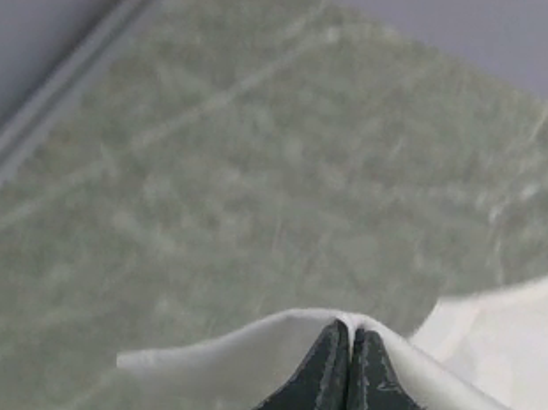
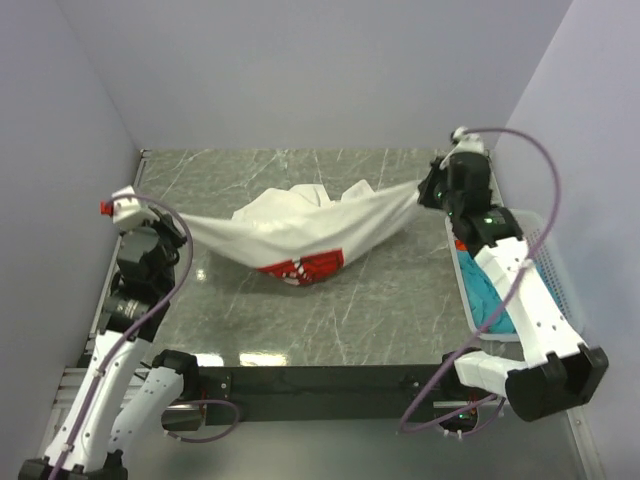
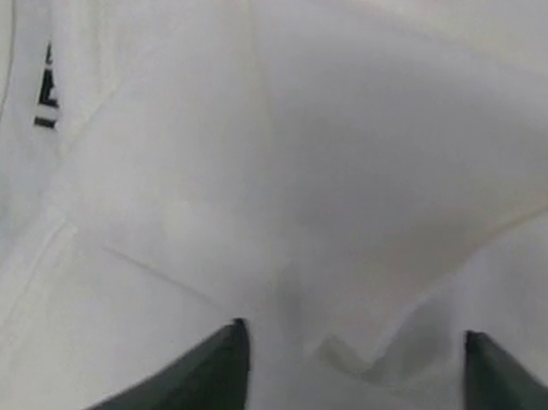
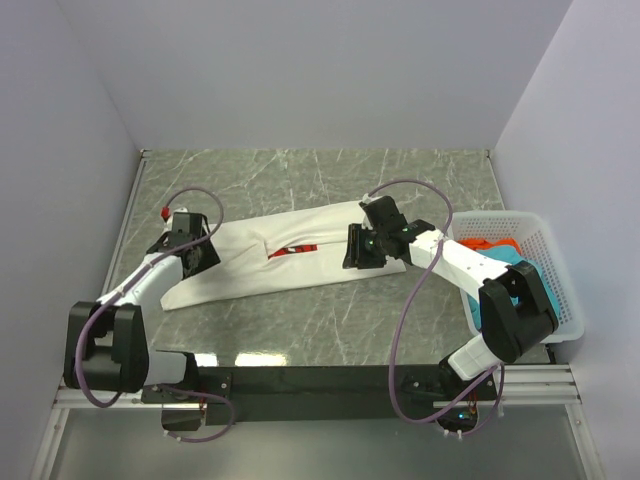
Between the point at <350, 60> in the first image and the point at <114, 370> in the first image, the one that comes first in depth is the point at <114, 370> in the first image.
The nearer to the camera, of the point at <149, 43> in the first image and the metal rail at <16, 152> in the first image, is the metal rail at <16, 152> in the first image.
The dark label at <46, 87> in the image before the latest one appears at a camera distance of 7.0 inches.
